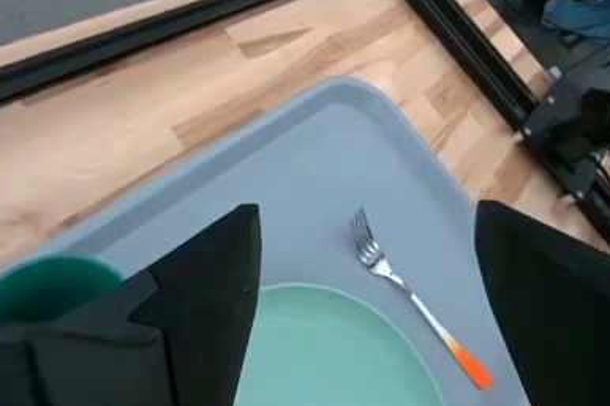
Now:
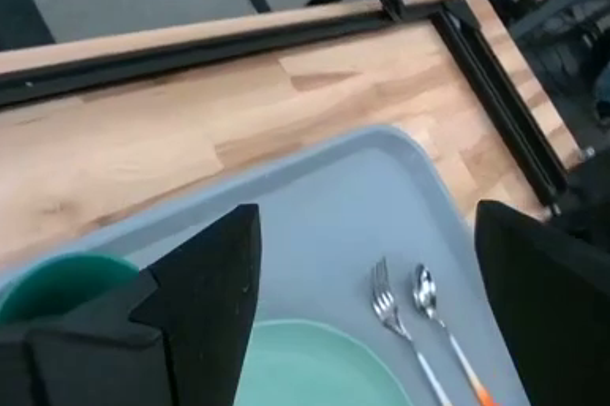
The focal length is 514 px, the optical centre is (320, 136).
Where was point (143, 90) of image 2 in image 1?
[86, 84]
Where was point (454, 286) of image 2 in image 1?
[438, 225]
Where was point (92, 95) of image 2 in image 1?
[33, 98]
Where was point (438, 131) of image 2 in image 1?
[399, 75]
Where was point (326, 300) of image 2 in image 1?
[311, 260]
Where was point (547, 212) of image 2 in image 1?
[518, 136]
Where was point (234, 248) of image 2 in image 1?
on the gripper
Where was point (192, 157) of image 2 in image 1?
[150, 143]
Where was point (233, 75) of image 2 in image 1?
[179, 52]
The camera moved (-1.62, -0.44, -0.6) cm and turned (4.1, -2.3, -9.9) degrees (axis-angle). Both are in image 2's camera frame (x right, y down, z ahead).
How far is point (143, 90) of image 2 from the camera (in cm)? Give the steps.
In image 1: (86, 84)
Lens distortion: small
Without the rotation = (86, 84) rotated by (-4.1, 2.3, 9.9) degrees = (121, 85)
Parallax in x = 121 - 143 = -22 px
Pixels from centre = 121 - 320 = -199 px
Depth = (focal length * move right - pixels from centre * move ahead) / parallax = (514 * (-1.62) - (-199) * (-0.6)) / (-22) = (-832.68 - 119.4) / (-22) = -952.08 / (-22) = 43.3 cm
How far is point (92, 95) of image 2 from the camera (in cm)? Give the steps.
In image 1: (33, 98)
Lens distortion: small
Without the rotation = (33, 98) rotated by (-4.1, 2.3, 9.9) degrees = (68, 89)
Parallax in x = 68 - 92 = -24 px
Pixels from centre = 68 - 320 = -252 px
Depth = (focal length * move right - pixels from centre * move ahead) / parallax = (514 * (-1.62) - (-252) * (-0.6)) / (-24) = (-832.68 - 151.2) / (-24) = -983.88 / (-24) = 41.0 cm
